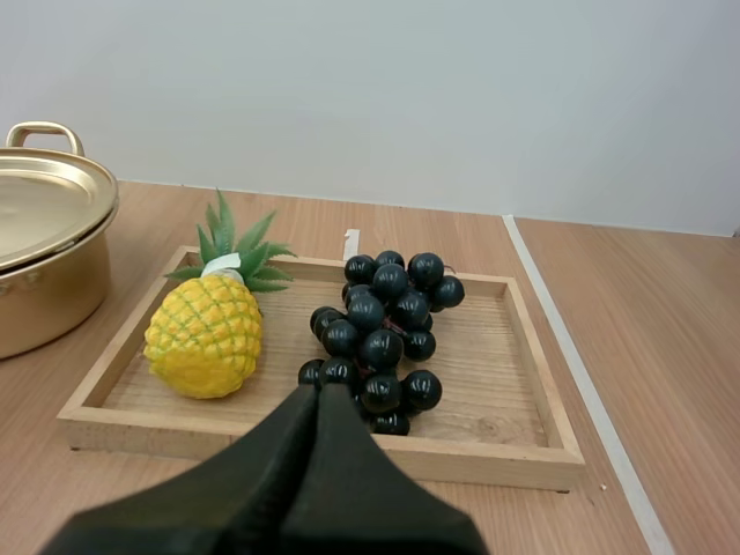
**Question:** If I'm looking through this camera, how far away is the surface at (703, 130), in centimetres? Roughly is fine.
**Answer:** Close to 44 cm.

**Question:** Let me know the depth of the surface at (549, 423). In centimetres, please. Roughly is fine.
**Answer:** 25 cm or so.

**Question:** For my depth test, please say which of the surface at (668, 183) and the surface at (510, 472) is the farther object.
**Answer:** I think the surface at (668, 183).

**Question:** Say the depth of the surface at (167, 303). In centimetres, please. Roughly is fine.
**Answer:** 23 cm or so.

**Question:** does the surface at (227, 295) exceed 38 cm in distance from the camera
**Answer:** No.

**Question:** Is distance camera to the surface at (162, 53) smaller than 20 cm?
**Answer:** No.

